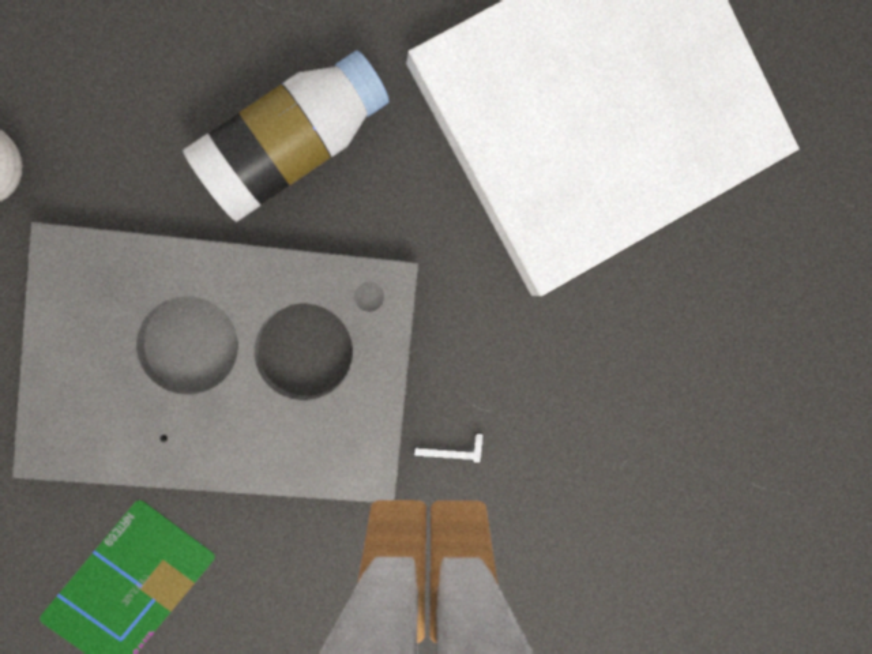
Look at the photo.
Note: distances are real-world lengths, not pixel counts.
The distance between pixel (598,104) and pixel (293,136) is 16.4 cm.
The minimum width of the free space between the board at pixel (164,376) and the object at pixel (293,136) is 1.2 cm.
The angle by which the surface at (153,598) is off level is 0 deg.
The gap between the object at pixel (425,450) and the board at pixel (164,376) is 0.9 cm.
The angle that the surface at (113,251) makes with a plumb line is 90 deg.
